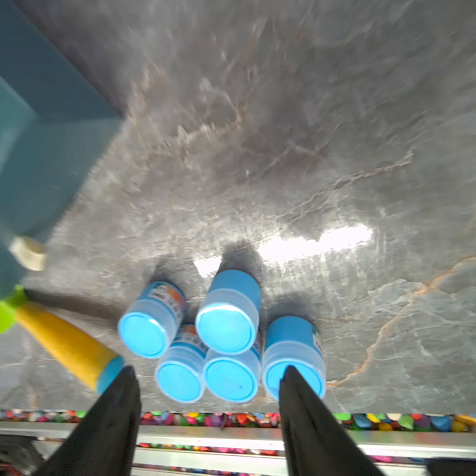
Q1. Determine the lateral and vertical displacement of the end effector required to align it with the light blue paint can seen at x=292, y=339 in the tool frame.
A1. Right: 4.8 centimeters / down: 2.8 centimeters.

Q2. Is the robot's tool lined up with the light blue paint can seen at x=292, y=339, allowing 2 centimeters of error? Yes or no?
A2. No.

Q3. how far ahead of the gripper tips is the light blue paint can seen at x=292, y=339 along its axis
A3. 4.6 centimeters.

